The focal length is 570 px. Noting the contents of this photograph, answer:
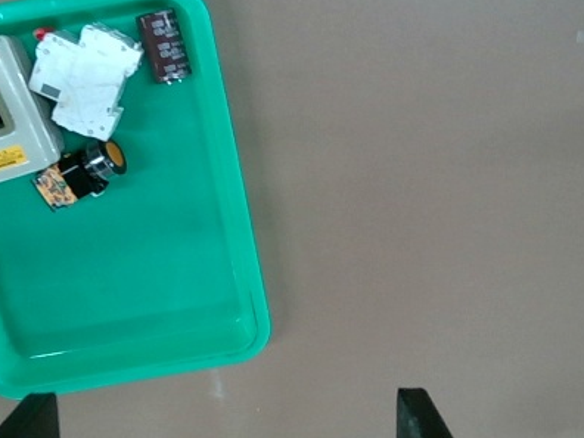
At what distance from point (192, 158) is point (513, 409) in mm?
422

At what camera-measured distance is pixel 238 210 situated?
46.1cm

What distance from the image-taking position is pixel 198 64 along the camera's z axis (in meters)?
0.419

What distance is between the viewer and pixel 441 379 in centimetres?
58.7

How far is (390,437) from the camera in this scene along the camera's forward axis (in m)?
0.610

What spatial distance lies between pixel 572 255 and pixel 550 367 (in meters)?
0.126

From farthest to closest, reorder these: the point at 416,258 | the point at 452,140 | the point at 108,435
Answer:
the point at 108,435 → the point at 416,258 → the point at 452,140

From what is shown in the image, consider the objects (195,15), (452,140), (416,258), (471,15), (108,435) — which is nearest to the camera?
(195,15)

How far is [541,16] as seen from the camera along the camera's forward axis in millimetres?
453

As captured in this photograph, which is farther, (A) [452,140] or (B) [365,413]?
(B) [365,413]

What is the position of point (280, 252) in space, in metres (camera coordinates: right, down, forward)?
(-0.010, 0.030, 0.512)

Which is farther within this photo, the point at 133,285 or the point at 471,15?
the point at 133,285

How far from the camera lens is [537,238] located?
533 mm

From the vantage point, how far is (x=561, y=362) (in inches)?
23.33

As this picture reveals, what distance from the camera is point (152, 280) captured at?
1.671ft

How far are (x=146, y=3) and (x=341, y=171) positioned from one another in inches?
8.12

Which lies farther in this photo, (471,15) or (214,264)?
(214,264)

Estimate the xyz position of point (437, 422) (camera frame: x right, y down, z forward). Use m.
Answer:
(0.033, 0.046, 0.133)

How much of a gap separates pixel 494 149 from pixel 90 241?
1.169 ft

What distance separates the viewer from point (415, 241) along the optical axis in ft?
1.711

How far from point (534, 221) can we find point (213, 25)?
0.332m

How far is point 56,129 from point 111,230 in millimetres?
100

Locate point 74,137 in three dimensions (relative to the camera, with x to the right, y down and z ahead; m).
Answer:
(-0.174, -0.065, 0.445)
